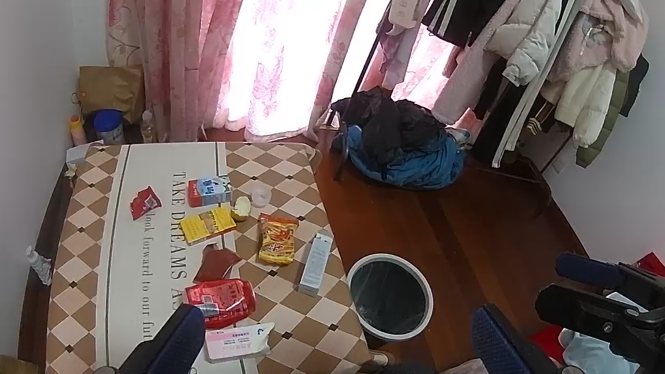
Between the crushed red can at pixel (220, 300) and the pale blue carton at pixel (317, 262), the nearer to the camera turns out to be the crushed red can.
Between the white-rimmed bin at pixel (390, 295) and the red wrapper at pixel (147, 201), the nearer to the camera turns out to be the red wrapper.
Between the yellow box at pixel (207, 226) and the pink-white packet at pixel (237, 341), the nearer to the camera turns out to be the pink-white packet.
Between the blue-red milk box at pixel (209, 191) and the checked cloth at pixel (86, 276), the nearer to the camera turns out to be the checked cloth.
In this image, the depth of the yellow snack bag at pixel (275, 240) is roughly 61.4 cm.
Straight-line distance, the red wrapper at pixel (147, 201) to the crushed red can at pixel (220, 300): 26.6 cm.
